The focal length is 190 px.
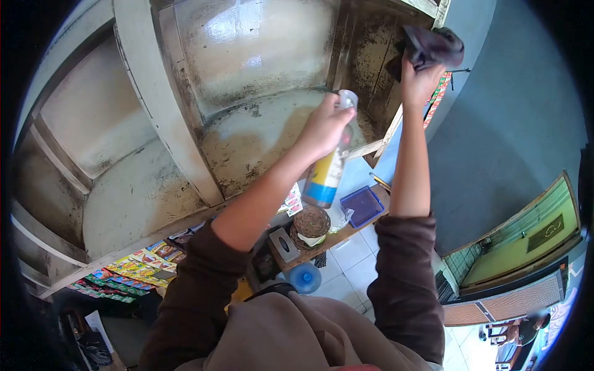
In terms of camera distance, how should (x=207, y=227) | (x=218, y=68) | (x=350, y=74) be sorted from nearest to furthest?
(x=207, y=227) < (x=218, y=68) < (x=350, y=74)

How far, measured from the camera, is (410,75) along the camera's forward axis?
23.5 cm

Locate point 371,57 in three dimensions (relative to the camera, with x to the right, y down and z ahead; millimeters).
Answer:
(161, -311, 340)

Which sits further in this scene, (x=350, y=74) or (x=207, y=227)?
(x=350, y=74)

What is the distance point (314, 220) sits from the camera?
1319 mm

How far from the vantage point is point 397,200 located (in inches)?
11.28

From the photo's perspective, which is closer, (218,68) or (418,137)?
(418,137)

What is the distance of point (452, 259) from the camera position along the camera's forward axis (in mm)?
1946

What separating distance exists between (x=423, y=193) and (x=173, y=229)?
0.438 m

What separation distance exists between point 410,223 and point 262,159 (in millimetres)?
277

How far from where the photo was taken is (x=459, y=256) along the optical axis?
201.4 cm

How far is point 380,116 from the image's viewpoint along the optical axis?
396 millimetres

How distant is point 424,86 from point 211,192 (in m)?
0.389

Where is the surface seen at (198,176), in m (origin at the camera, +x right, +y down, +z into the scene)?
(-0.136, -0.020, 0.225)

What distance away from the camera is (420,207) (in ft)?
0.880

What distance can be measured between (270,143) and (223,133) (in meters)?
0.112

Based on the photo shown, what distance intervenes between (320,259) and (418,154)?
71.83 inches

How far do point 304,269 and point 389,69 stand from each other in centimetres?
150.4

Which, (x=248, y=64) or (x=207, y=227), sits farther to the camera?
(x=248, y=64)

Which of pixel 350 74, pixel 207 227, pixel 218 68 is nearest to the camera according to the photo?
pixel 207 227

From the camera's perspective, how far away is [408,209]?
10.77 inches

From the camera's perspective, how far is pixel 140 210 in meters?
0.269

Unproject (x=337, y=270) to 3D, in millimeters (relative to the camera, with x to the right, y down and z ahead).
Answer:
(369, 825, 1836)
